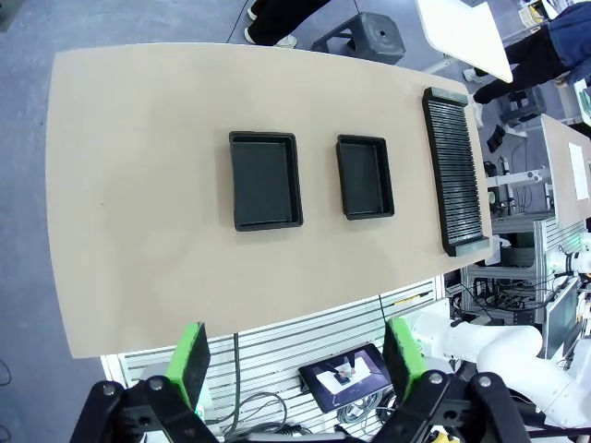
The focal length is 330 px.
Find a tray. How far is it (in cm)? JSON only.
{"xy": [268, 200], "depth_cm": 66.1}
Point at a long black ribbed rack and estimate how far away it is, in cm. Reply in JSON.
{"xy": [460, 219], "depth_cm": 88.1}
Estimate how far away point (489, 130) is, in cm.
255.1
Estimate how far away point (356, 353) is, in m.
0.881
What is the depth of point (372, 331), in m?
0.924
